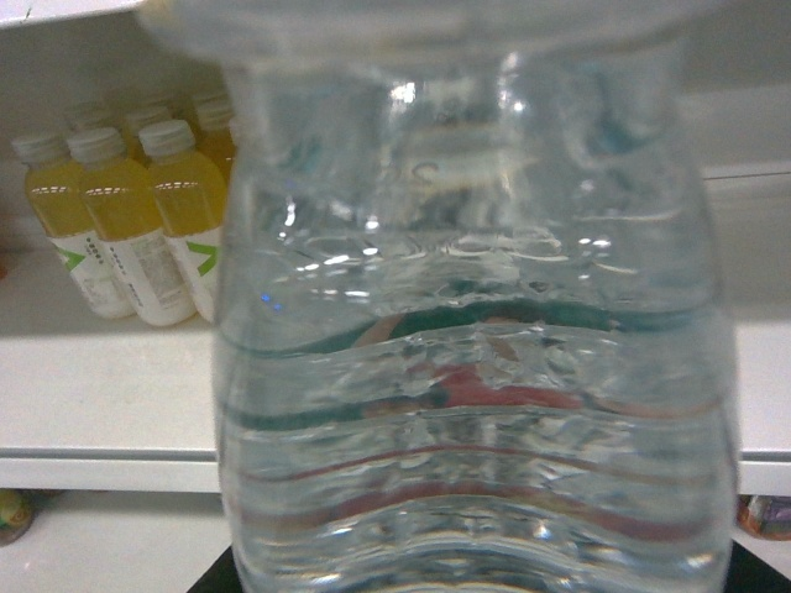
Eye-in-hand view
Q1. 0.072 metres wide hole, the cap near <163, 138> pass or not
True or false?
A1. True

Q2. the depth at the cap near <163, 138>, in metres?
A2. ~0.387 metres

